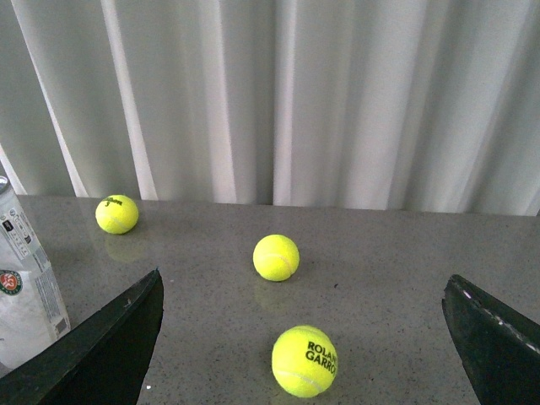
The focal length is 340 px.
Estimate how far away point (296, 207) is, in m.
0.702
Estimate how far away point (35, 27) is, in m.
0.544
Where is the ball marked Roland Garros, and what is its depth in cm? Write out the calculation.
Pixel: (305, 359)
Edges: (272, 361), (337, 361)
Span in pixels = 337 - 272 = 65 px
Physical span: about 6.6 cm
Distance from the camera = focal length * physical span / span in pixels = 340 * 6.6 / 65 = 34.5 cm
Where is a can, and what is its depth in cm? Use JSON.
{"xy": [25, 296], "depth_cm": 32.0}
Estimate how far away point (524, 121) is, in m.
0.602
